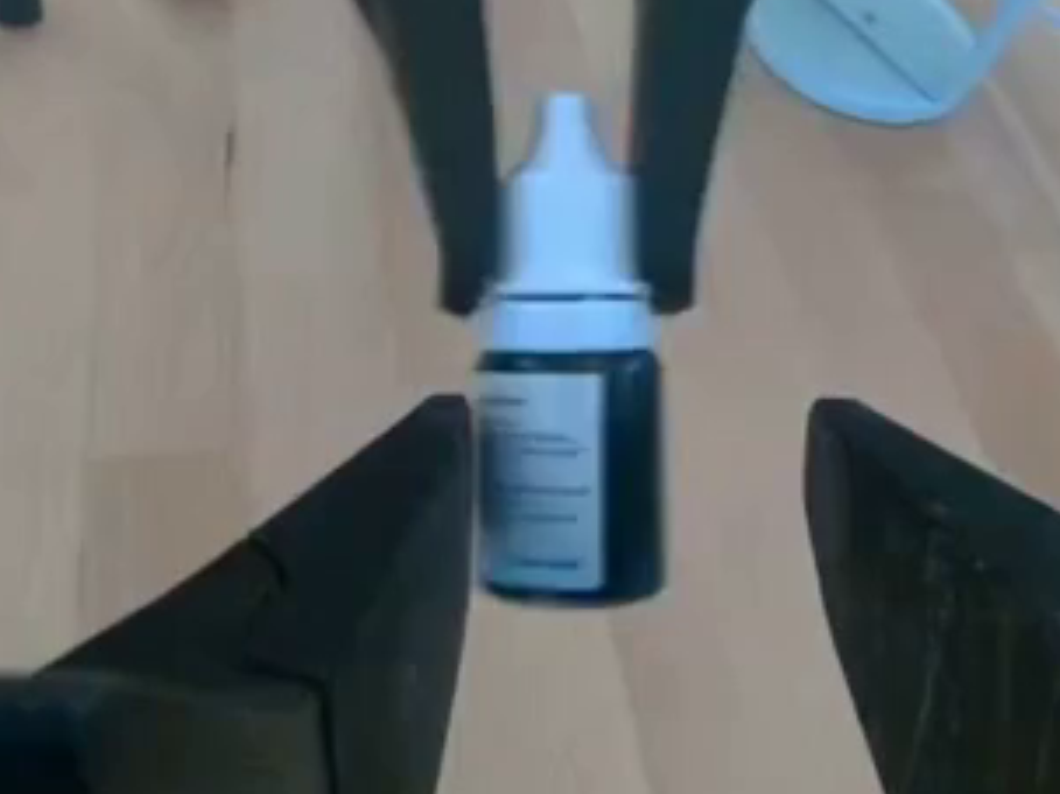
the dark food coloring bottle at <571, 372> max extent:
5.3 cm
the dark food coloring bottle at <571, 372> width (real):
1.7 cm
